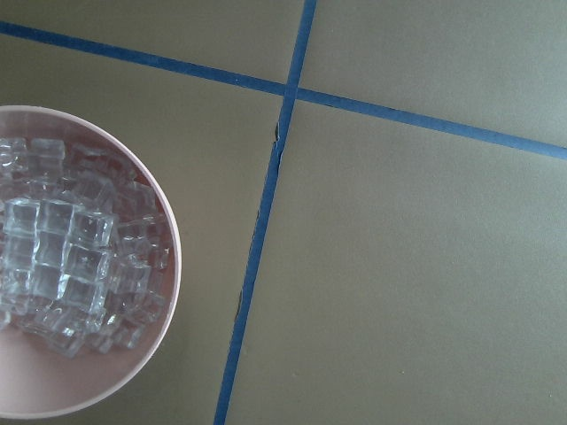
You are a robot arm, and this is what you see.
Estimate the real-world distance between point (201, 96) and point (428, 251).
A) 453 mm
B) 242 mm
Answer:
B
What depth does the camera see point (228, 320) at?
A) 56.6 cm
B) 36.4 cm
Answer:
B
